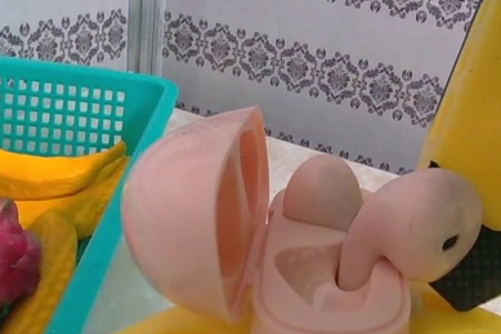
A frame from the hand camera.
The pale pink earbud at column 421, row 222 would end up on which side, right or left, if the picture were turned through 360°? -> right
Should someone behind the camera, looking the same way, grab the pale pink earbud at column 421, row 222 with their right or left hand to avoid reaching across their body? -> right
